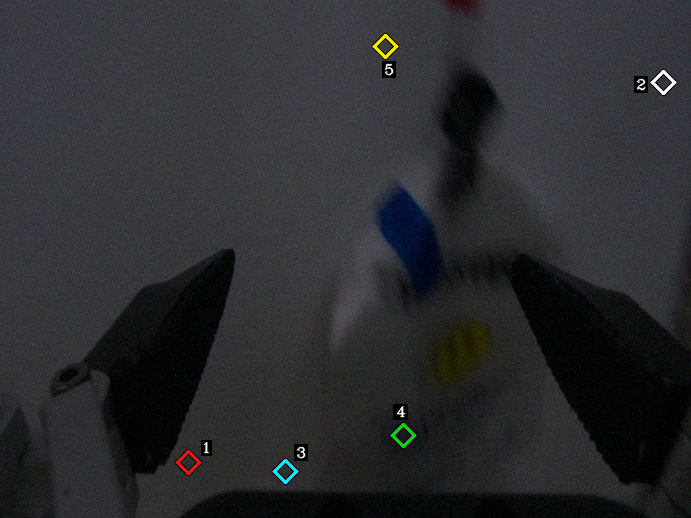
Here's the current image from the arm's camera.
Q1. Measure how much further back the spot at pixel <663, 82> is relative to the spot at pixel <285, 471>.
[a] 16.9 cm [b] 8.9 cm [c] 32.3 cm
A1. [b] 8.9 cm

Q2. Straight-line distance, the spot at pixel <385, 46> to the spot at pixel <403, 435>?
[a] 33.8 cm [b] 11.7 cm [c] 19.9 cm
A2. [a] 33.8 cm

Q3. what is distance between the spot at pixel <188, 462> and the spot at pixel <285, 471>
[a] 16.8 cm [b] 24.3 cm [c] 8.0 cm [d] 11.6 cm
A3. [d] 11.6 cm

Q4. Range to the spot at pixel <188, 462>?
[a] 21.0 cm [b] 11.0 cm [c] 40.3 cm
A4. [c] 40.3 cm

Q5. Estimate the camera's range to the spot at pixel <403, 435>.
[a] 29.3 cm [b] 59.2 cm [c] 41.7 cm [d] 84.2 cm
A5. [c] 41.7 cm

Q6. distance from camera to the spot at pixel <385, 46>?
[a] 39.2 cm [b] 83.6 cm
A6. [a] 39.2 cm

